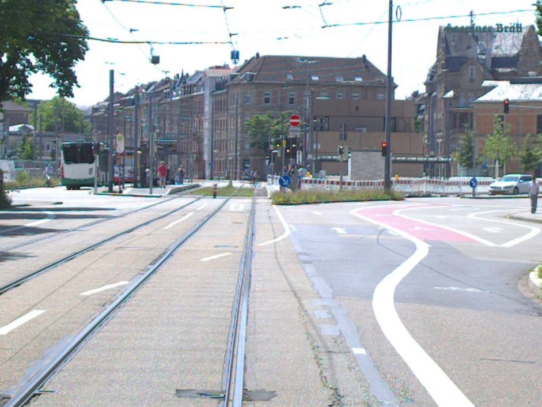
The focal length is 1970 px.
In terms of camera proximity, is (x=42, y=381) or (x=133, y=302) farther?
(x=133, y=302)

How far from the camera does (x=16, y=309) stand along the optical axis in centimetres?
2113

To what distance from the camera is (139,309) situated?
21621 mm

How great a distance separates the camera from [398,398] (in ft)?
45.3

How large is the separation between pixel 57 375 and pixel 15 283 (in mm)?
10827

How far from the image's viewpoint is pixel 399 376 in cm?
1520

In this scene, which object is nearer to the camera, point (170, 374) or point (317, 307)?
point (170, 374)

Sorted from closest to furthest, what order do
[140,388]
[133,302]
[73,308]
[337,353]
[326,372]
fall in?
[140,388]
[326,372]
[337,353]
[73,308]
[133,302]

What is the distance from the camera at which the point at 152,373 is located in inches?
596

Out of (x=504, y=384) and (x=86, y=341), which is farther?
(x=86, y=341)

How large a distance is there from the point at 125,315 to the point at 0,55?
59967 mm

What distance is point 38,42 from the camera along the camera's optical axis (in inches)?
2800

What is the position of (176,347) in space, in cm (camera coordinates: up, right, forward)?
(-125, -82, 1725)

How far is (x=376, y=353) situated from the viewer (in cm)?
1703

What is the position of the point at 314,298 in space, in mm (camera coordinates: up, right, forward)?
(-1134, 522, 23841)

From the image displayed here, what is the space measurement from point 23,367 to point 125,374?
90 centimetres

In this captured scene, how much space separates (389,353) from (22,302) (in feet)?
21.0

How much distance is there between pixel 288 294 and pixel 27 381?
1015 cm

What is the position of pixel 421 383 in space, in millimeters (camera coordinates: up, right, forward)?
(-1340, 1133, 14810)

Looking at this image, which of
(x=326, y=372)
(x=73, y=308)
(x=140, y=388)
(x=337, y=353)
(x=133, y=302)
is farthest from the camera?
(x=133, y=302)

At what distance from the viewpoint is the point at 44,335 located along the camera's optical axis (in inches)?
719

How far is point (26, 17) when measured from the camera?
2642 inches

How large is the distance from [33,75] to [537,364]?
64.7m
